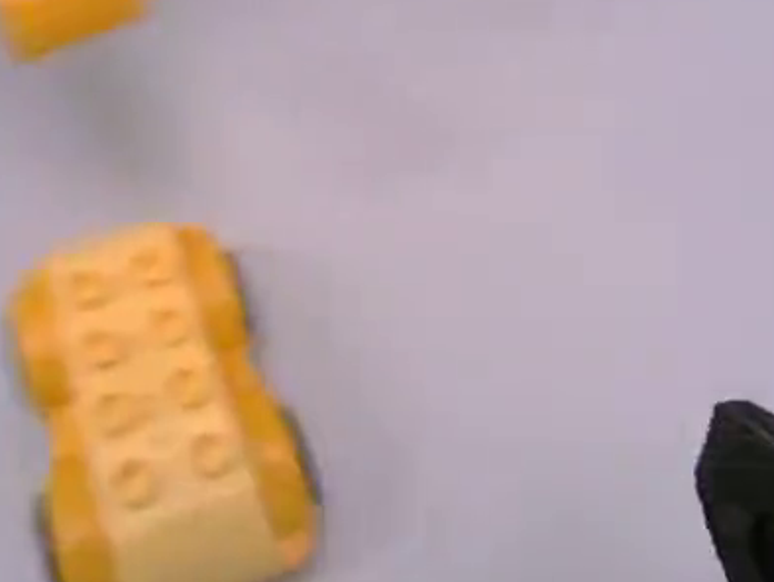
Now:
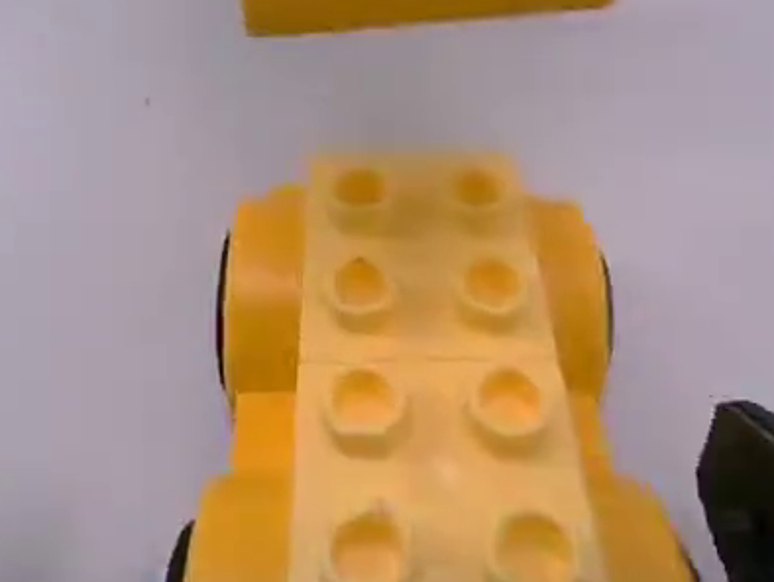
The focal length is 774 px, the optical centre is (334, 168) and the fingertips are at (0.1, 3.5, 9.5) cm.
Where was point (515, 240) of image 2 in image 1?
[176, 289]
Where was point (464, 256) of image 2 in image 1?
[148, 309]
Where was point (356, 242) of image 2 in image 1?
[87, 318]
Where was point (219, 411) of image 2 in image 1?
[34, 427]
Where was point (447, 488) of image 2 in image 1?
[162, 437]
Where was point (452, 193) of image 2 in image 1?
[135, 269]
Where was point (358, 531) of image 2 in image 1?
[123, 474]
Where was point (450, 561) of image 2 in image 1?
[172, 468]
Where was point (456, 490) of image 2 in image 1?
[167, 436]
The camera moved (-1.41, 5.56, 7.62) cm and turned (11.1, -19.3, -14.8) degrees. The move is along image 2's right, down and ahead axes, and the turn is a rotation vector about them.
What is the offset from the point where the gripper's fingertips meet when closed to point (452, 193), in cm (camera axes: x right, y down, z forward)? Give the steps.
Match in image 1: (135, 269)
Lens distortion: small
With the camera's turn undone = (135, 269) rotated by (-11.1, 19.3, 14.8) degrees = (357, 399)
Shift in y = 399 − 193 = 206 px
Pixels from centre = 399 − 168 = 231 px
Depth = (focal length × move down − pixels from centre × move ahead) ÷ shift = (774 × 5.56 − 231 × 7.62) ÷ 206 = (4303.44 − 1760.22) ÷ 206 = 2543.22 ÷ 206 = 12.3 cm
Right of the camera = (x − centre x) × depth ÷ focal length = (452 − 334) × 12.3 ÷ 774 = 1.9 cm
Down from the camera = (y − centre y) × depth ÷ focal length = (193 − 168) × 12.3 ÷ 774 = 0.4 cm
From the fingertips = (right, down, depth) − fingertips = (1.9, 0.4, 12.3) − (0.1, 3.5, 9.5) = (1.8, -3.1, 2.8) cm
If I closed now, would that point be between the fingertips? no
